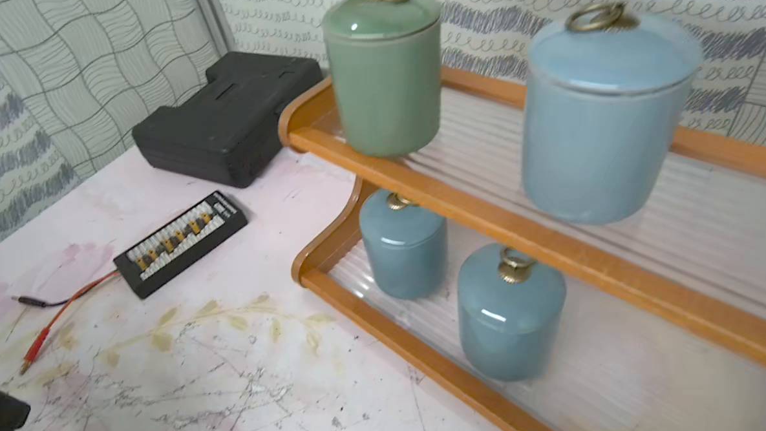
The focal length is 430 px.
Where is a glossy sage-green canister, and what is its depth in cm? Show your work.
Pixel: (382, 28)
Edges: (330, 69), (440, 67)
Size in the image = √((440 − 330)² + (69 − 67)²) = 110 px
Physical size ≈ 7.4 cm
Depth = focal length × physical size / size in the image = 430 × 7.4 / 110 = 28.9 cm
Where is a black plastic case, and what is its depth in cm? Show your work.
Pixel: (209, 138)
Edges: (172, 171), (311, 60)
Size in the image = √((311 − 172)² + (171 − 60)²) = 178 px
Physical size ≈ 25.0 cm
Depth = focal length × physical size / size in the image = 430 × 25.0 / 178 = 60.4 cm
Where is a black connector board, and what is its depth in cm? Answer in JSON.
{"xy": [188, 238], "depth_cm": 51.0}
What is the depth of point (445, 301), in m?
0.41
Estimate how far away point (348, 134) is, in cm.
32.7
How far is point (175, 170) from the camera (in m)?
0.61
